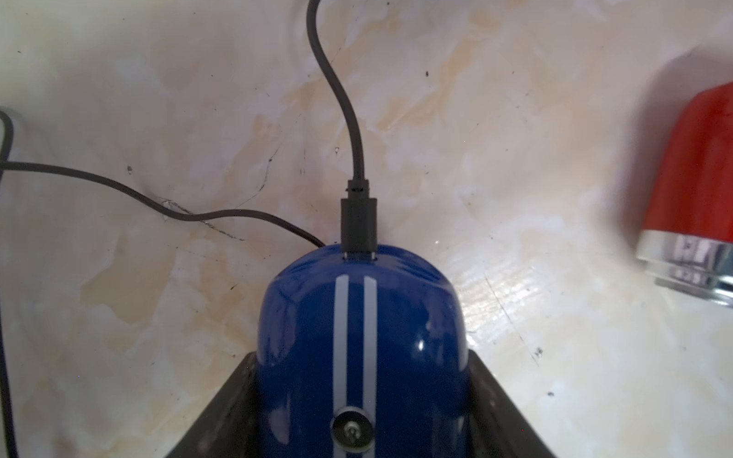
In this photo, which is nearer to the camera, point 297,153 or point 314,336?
point 314,336

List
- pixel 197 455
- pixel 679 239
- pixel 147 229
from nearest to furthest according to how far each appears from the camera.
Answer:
pixel 197 455
pixel 679 239
pixel 147 229

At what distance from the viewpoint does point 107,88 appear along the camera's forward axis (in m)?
0.115

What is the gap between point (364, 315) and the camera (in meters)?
0.074

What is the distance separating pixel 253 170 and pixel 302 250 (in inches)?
1.40

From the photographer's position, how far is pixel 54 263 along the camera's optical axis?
0.400ft

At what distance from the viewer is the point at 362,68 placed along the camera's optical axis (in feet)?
0.378

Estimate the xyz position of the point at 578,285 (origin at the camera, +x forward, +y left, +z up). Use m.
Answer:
(0.124, -0.081, -0.020)

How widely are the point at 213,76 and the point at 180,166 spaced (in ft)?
0.118

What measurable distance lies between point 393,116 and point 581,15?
7.9cm

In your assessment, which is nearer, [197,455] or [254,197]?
[197,455]

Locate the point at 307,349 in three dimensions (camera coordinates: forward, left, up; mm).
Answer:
(74, 14, -26)

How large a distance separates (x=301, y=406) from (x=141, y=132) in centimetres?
11.4

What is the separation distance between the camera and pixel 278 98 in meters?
0.116

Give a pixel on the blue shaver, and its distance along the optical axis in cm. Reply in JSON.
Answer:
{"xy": [359, 317], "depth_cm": 7.4}

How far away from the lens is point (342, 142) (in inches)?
4.65

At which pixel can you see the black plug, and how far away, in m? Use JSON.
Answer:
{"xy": [359, 222], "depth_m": 0.084}

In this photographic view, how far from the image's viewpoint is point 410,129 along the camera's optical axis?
11.8 cm

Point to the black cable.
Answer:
(331,78)

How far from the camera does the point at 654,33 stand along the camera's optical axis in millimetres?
115
